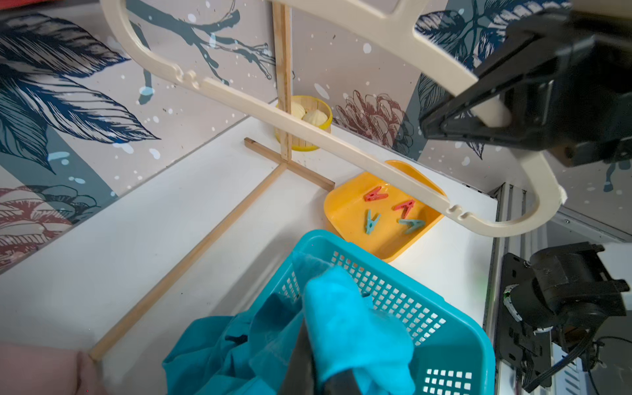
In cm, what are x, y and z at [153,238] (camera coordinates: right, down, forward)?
(-30.7, 8.2, 42.4)

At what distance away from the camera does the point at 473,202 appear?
54.0 cm

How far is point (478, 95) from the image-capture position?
5.97 inches

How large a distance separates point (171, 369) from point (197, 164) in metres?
0.442

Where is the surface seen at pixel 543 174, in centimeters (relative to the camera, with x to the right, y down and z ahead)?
(18.3, -1.4, 17.7)

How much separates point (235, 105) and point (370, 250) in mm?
344

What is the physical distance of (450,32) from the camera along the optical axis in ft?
1.553

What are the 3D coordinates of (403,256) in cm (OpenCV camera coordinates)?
(17.7, 11.8, 44.1)

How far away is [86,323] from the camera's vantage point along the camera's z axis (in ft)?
1.095

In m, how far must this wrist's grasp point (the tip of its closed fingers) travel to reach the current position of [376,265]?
0.240

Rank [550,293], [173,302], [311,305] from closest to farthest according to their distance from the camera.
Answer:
[311,305] < [550,293] < [173,302]

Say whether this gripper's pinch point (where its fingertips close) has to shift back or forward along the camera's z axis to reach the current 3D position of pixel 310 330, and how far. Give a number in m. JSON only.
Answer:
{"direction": "back", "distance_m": 0.020}

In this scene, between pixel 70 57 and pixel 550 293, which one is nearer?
pixel 550 293

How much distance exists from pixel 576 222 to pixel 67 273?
1039mm

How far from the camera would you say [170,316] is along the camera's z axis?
0.346 meters

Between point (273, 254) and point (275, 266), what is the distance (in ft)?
0.071

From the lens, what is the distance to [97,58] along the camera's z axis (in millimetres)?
401

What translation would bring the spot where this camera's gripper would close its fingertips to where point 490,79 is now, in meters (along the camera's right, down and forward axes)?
(0.117, -0.122, 0.053)

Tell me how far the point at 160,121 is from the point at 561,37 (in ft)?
2.152

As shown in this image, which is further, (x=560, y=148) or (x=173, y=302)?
(x=173, y=302)

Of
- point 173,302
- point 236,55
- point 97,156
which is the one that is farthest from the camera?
point 236,55

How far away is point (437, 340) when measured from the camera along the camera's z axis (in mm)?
300

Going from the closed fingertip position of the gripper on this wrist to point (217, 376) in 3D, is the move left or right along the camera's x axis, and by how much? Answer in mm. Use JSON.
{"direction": "left", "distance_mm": 78}

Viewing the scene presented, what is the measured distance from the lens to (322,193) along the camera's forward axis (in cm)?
52.5

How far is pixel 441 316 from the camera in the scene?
282mm

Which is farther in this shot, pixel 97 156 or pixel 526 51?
pixel 97 156

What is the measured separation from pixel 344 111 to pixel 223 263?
0.567 m
